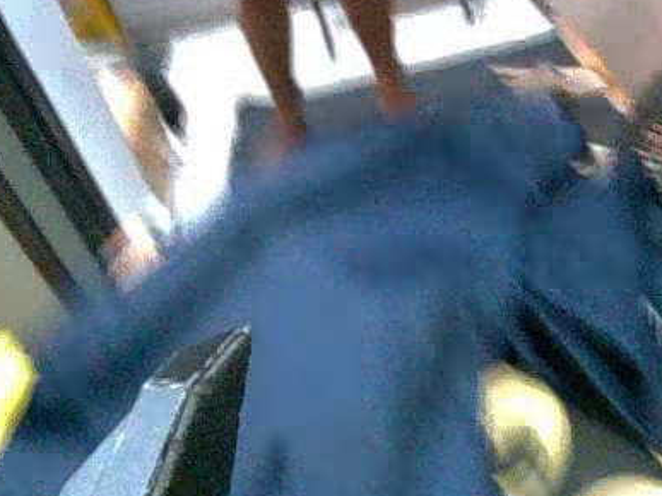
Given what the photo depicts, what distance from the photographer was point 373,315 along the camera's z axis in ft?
0.649

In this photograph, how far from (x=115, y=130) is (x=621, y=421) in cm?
99.4

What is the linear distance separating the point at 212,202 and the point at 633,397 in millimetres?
175

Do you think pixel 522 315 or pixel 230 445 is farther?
pixel 522 315

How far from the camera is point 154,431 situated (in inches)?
3.18

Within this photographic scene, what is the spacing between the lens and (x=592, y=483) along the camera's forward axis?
191 millimetres

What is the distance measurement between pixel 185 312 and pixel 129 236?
32.57 inches

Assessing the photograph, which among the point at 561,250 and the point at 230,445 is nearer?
the point at 230,445

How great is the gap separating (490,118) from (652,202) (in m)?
0.074

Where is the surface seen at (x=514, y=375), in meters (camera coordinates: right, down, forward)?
(0.057, 0.040, 0.214)

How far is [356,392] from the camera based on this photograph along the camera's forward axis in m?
0.180

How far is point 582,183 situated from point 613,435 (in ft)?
0.310

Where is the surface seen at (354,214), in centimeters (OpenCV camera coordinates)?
(0.8, -1.1, 24.0)

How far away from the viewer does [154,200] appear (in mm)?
1168

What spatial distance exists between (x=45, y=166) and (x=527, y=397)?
2.789ft

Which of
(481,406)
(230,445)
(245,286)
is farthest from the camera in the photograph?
(245,286)

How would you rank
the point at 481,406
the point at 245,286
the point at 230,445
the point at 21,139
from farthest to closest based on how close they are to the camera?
1. the point at 21,139
2. the point at 245,286
3. the point at 481,406
4. the point at 230,445

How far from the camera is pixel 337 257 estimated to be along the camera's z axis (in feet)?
0.726

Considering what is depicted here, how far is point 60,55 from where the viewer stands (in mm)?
962

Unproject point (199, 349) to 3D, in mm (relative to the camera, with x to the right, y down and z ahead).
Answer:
(-19, 15, 102)

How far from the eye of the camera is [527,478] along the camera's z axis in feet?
0.633

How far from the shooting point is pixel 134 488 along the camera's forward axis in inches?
2.89

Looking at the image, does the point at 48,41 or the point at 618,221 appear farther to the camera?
the point at 48,41
